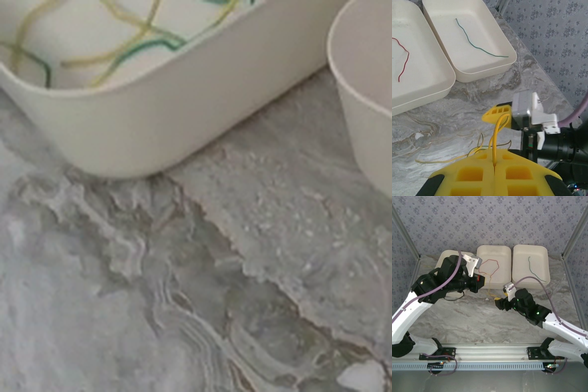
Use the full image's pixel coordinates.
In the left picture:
Seen from the camera, the counter at pixel (235, 311) lies at a depth of 35.5 cm.
In camera coordinates, the surface at (164, 72) has a depth of 35.9 cm.
Along the camera's viewing axis, the surface at (132, 283) is 37.9 cm out.
The real-world distance between the surface at (164, 72) and the counter at pixel (235, 311) is approximately 11.4 cm.
The camera sees the surface at (66, 382) at a depth of 35.3 cm.
From the viewpoint of this photo, the surface at (341, 229) is 37.1 cm away.
